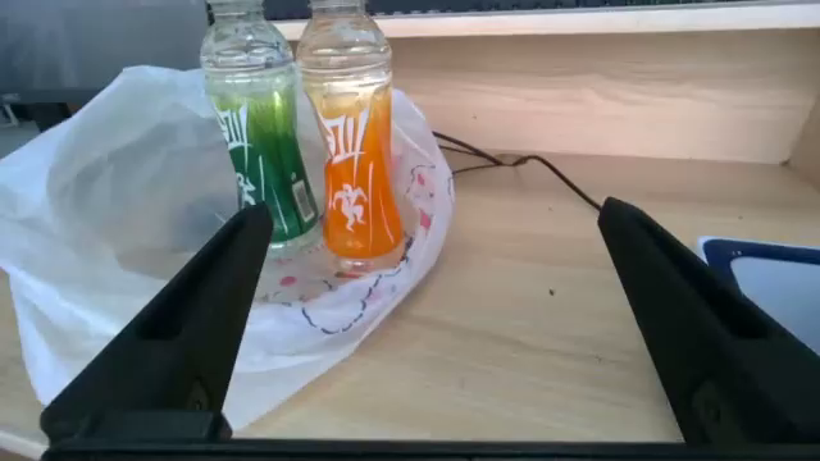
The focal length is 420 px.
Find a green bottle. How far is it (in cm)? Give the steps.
Pixel: (263, 141)
Edges: (223, 133), (296, 121)
Size in the image = sqrt((296 - 223)**2 + (133 - 121)**2) = 74 px
Real size ~ 5.7 cm
Distance = focal length * real size / size in the image = 420 * 5.7 / 74 = 32.4 cm
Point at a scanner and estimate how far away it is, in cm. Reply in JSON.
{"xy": [769, 277], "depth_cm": 23.8}
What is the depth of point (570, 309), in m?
0.319
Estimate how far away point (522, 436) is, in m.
0.233
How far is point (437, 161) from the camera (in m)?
0.376
